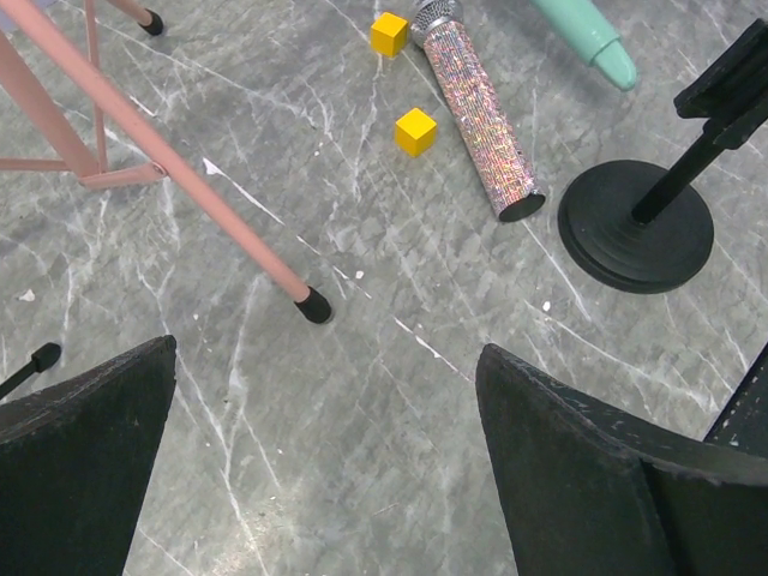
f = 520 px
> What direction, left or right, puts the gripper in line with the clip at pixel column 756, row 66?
right
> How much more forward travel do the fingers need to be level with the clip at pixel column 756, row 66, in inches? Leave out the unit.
5.9
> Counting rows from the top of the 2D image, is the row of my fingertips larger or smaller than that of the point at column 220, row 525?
smaller
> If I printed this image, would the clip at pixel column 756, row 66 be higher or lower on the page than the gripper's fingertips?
higher
